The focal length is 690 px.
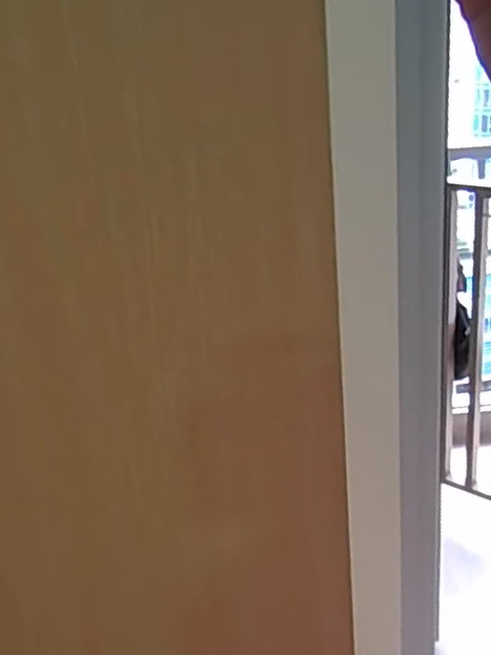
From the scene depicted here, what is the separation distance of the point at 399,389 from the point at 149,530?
40.96 inches

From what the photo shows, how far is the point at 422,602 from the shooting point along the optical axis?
5.203 ft

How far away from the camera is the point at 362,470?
1393 mm

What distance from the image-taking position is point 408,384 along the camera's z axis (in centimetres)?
131.8

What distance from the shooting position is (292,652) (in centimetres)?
36.2

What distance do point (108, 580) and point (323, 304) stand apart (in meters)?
0.174

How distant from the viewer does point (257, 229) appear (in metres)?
0.265

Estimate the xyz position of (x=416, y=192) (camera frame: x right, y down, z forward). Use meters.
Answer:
(0.308, -0.241, 1.209)

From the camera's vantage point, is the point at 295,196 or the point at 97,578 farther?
the point at 97,578

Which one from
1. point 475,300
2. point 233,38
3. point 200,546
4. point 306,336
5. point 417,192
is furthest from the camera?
point 475,300

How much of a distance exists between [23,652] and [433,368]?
3.685 feet

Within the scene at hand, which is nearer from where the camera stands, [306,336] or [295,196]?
[295,196]

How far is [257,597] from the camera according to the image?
34.7 cm

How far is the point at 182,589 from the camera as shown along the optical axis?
1.133 ft

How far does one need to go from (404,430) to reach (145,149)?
1.187 metres

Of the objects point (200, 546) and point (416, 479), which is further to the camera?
point (416, 479)

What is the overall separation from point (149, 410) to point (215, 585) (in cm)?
10.4

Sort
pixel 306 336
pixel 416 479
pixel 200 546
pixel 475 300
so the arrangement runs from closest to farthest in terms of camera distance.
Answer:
pixel 306 336
pixel 200 546
pixel 416 479
pixel 475 300

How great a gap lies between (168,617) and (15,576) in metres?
0.076

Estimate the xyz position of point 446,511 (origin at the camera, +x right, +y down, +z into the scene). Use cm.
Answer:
(61.2, 55.7, 207.1)

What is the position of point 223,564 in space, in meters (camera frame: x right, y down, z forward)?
(-0.010, 0.113, 0.338)

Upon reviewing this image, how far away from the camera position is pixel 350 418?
4.473 feet

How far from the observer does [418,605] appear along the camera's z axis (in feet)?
5.175
